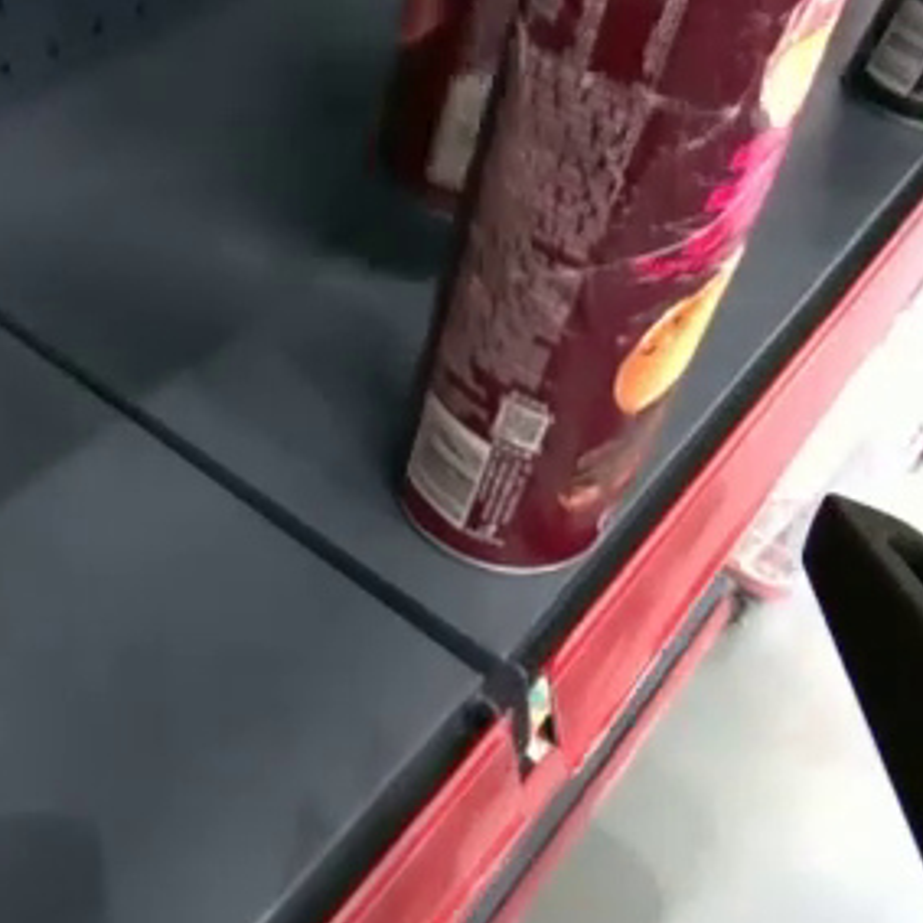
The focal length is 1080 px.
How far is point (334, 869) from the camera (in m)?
0.252
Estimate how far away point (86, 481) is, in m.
0.311
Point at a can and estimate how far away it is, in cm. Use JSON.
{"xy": [660, 63], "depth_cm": 19.8}
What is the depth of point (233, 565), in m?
0.299
